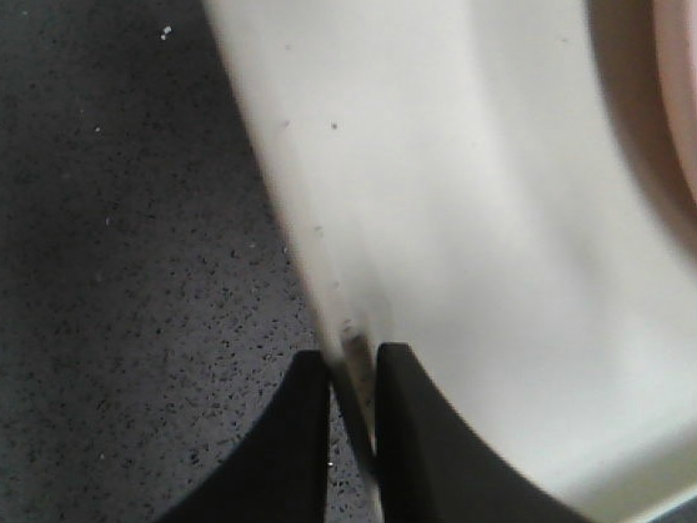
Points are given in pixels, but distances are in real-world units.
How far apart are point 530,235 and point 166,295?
0.671 feet

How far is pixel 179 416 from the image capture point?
285 mm

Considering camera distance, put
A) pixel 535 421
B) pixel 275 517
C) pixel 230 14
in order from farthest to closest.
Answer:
pixel 535 421 > pixel 230 14 > pixel 275 517

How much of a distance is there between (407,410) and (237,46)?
0.078 meters

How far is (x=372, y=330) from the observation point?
13.4cm

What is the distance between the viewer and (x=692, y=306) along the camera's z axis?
134 millimetres

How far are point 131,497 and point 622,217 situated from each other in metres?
0.240

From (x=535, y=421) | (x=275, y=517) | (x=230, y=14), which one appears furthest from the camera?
(x=535, y=421)

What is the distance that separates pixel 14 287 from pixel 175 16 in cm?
15.5

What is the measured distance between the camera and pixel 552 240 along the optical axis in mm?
132

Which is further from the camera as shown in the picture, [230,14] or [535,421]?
[535,421]

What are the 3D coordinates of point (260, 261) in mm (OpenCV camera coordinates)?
(-43, 0, 298)

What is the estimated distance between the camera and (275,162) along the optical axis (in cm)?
13.7

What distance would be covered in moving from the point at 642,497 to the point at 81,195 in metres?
0.265

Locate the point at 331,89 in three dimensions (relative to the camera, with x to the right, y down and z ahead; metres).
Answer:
(-0.003, -0.035, 0.124)

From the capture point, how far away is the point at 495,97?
124 millimetres

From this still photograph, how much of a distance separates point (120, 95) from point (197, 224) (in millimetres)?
77

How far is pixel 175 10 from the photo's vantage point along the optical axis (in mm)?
312

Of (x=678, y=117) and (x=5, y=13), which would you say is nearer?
(x=678, y=117)

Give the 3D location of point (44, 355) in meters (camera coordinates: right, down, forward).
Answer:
(-0.138, 0.043, 0.285)

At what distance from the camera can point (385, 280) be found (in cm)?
13.3

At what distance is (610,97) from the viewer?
131 mm
